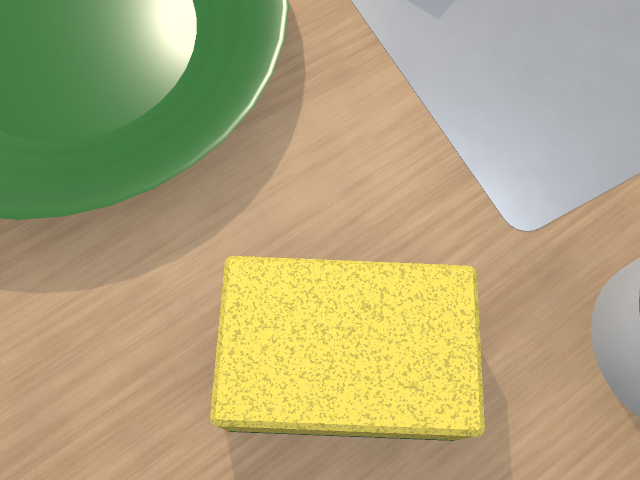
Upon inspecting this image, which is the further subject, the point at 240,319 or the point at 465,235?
the point at 465,235

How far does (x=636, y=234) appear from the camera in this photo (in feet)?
0.900

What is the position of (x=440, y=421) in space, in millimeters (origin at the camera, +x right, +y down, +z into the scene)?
(40, 61, 207)

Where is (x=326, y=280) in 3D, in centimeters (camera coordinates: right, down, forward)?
(0.2, 1.5, 22.3)

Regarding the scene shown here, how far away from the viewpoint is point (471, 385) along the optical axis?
21.1 centimetres

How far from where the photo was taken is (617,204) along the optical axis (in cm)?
27.9

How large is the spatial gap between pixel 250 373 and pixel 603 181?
183 millimetres

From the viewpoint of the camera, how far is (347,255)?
0.268 metres

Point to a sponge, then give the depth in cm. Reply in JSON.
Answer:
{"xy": [348, 349], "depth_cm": 21.5}

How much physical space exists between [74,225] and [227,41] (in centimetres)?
11.0

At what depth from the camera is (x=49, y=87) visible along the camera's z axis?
0.290 meters

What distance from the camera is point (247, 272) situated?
22.4cm

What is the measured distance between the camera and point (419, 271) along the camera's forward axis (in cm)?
22.5

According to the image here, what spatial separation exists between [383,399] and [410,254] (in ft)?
0.257

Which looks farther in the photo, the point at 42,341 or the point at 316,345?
the point at 42,341

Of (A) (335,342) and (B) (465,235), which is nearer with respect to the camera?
(A) (335,342)

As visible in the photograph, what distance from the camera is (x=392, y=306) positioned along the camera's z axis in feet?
0.723
